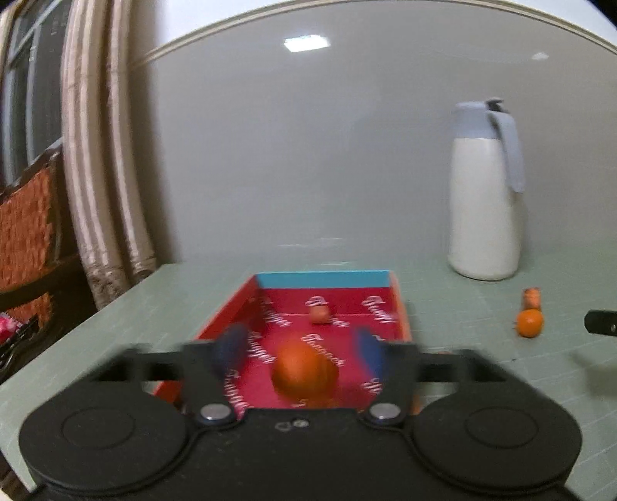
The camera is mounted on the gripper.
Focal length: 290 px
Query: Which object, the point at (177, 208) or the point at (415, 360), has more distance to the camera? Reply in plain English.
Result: Probably the point at (177, 208).
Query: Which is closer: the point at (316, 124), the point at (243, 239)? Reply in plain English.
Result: The point at (316, 124), I think.
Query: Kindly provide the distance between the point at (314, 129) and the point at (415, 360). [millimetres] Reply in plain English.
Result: Just about 506 millimetres.
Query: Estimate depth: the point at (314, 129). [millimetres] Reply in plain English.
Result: Looks like 505 millimetres.
